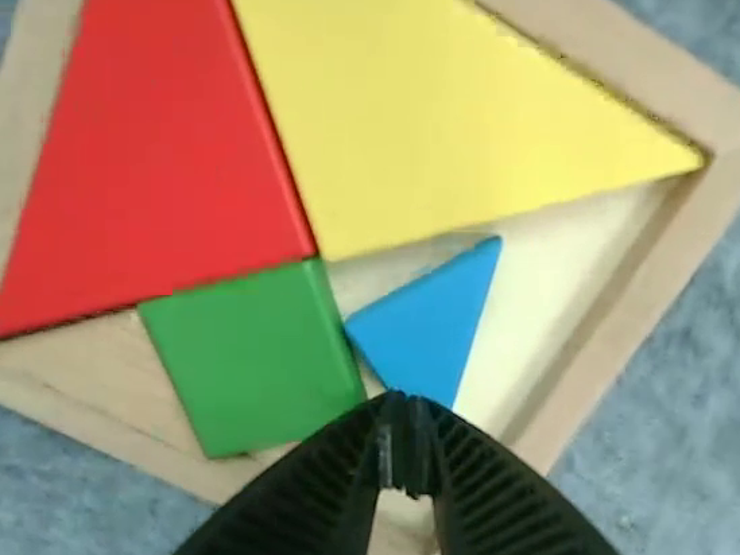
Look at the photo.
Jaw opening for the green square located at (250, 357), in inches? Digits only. 1.4
